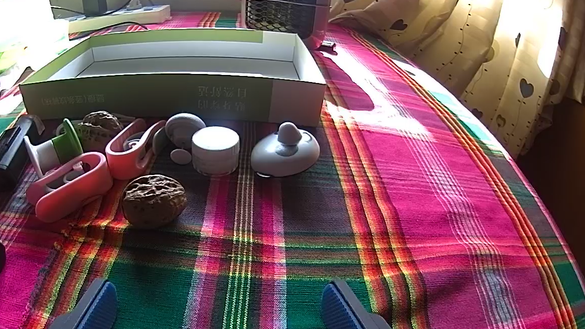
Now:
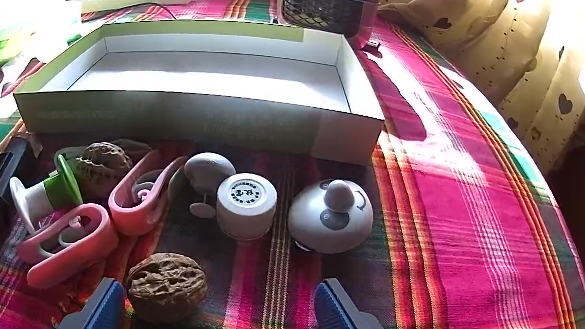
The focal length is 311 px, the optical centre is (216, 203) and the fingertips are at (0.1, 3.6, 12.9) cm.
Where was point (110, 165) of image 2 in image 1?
[105, 126]
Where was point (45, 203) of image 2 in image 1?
[52, 155]
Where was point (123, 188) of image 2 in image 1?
[116, 142]
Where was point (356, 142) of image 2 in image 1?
[305, 104]
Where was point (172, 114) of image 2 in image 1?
[153, 94]
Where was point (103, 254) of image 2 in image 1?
[100, 192]
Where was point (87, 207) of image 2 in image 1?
[87, 155]
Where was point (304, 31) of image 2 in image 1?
[263, 33]
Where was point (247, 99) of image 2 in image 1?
[213, 75]
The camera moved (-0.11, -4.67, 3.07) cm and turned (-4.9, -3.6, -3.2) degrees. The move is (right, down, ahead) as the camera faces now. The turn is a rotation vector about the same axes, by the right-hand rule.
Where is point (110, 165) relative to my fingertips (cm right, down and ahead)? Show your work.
Match in image 1: (105, 126)
Lens distortion: too large to triangulate
Depth ≈ 14.5 cm
Right of the camera ≈ -5.2 cm
Down from the camera ≈ -1.9 cm
From the fingertips = (right, down, depth) - fingertips = (-5.2, -1.9, 14.5) - (0.1, 3.6, 12.9) = (-5.3, -5.5, 1.6) cm
Between the fingers? no
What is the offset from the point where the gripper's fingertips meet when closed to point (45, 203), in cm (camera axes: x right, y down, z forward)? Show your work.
Match in image 1: (52, 155)
Lens distortion: too large to triangulate
Depth ≈ 13.2 cm
Right of the camera ≈ -8.1 cm
Down from the camera ≈ 0.0 cm
From the fingertips = (right, down, depth) - fingertips = (-8.1, 0.0, 13.2) - (0.1, 3.6, 12.9) = (-8.2, -3.6, 0.3) cm
Between the fingers? no
